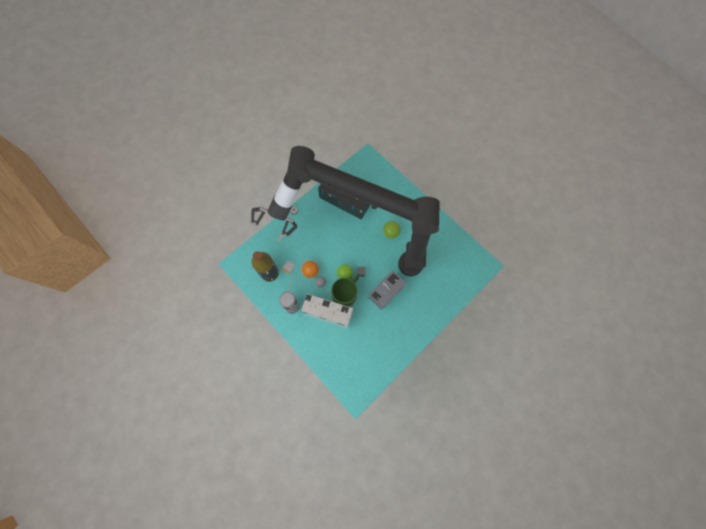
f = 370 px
Quick one: depth of the box near [327, 310], in cm? Just the number.
=> 123
Which is nearer in depth, the can near [289, 302] or point [331, 80]?
=> can near [289, 302]
How far does point [293, 267] sit from the bottle near [265, 266], in cm? Just the number.
=> 17
